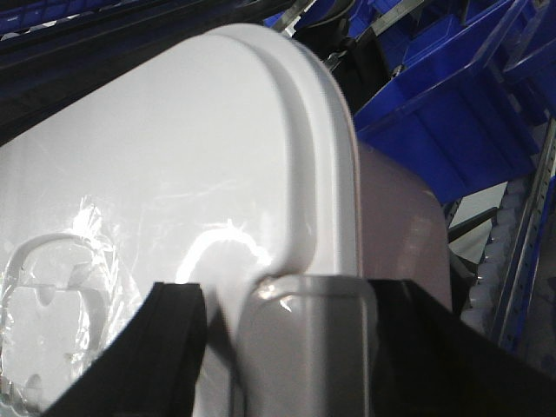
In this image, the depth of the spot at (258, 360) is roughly 9.7 centimeters.
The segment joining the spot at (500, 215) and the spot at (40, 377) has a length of 63.3 centimeters.
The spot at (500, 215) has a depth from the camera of 63.7 centimeters.
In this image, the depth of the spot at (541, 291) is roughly 49.3 centimeters.
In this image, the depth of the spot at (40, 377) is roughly 15.6 centimeters.
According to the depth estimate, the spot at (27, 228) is 18.3 centimeters from the camera.
